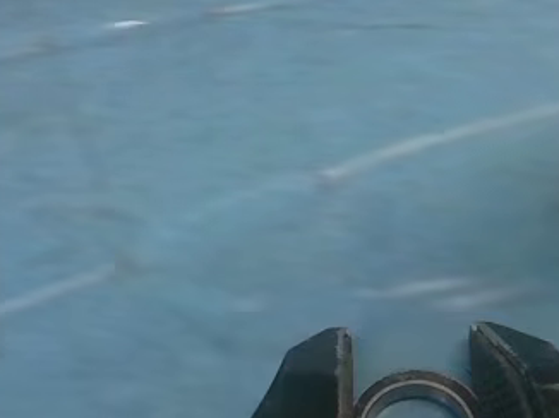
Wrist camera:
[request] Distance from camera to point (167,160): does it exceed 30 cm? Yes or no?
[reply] no
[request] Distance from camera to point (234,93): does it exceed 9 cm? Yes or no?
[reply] yes
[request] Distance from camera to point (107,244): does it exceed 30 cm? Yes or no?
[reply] no
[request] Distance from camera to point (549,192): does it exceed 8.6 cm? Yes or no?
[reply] yes
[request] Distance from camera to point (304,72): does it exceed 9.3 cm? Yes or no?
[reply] yes
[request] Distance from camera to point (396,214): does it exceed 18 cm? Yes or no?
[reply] no
